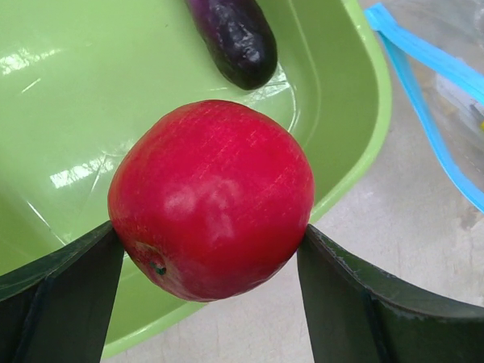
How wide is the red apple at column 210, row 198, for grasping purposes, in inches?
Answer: 2.9 inches.
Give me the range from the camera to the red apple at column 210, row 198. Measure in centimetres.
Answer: 10.8 centimetres.
